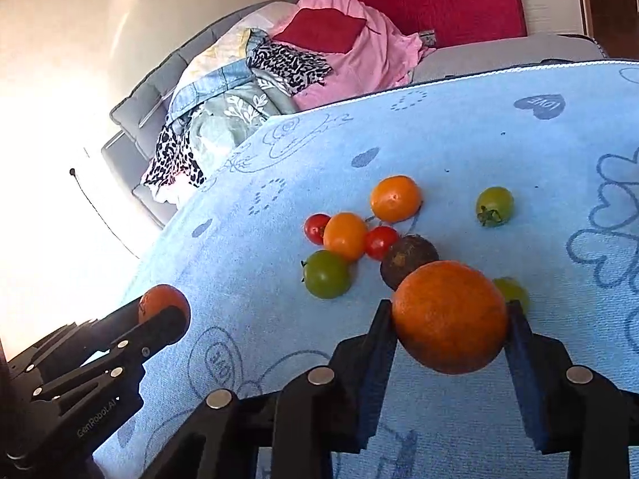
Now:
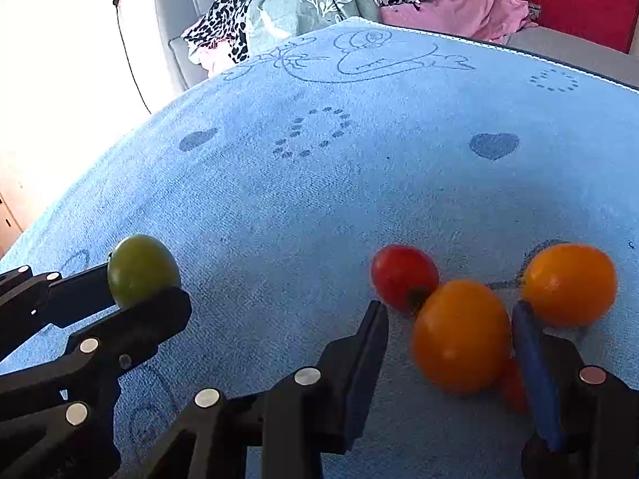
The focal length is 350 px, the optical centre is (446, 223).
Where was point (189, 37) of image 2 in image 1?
[148, 181]
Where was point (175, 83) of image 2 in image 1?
[150, 224]
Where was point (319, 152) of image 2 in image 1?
[273, 203]
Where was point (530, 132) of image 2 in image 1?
[388, 140]
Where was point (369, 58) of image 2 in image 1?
[287, 141]
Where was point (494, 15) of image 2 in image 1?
[392, 58]
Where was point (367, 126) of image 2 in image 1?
[295, 180]
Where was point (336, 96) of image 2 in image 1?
[274, 172]
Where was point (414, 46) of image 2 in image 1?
[314, 121]
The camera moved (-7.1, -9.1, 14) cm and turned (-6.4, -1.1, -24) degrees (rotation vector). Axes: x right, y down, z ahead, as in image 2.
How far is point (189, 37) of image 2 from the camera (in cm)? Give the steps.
In image 1: (148, 181)
Lens distortion: too large to triangulate
Depth by eye: about 100.3 cm
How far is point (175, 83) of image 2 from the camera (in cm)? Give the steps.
In image 1: (150, 224)
Lens distortion: too large to triangulate
Depth by eye: about 111.7 cm
